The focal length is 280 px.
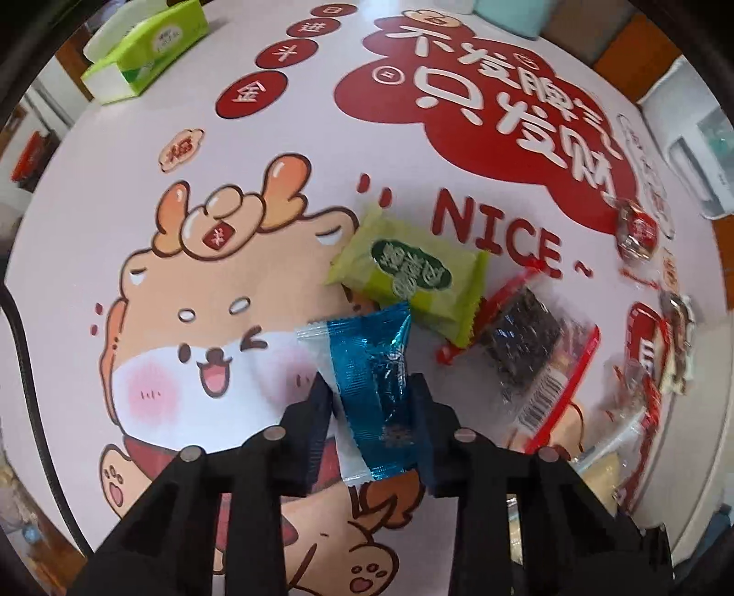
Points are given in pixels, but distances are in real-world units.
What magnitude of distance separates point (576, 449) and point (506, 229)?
0.152 metres

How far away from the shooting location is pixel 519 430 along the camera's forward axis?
0.431ft

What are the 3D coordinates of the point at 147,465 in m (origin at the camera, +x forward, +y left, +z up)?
(0.112, 0.130, -0.093)

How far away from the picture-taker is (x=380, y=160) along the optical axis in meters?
0.149

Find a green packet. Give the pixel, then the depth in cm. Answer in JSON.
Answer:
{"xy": [408, 271], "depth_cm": 12.3}

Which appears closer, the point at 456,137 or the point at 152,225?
the point at 152,225

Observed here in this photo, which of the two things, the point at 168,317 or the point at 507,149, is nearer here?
the point at 168,317

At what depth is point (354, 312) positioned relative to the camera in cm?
13.5

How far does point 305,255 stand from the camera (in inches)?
5.40

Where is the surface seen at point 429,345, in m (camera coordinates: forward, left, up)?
(0.134, -0.031, -0.017)

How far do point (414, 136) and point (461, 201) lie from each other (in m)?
0.053

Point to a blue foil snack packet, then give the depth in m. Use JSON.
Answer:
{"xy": [371, 375], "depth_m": 0.110}

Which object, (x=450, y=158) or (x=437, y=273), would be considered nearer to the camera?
(x=437, y=273)

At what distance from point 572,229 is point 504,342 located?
114mm

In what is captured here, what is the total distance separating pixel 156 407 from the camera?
0.390ft

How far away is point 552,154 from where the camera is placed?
0.164 metres

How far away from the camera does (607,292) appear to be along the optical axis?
150 millimetres

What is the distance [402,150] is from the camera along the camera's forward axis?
0.151 metres

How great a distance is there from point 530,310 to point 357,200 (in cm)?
10.6
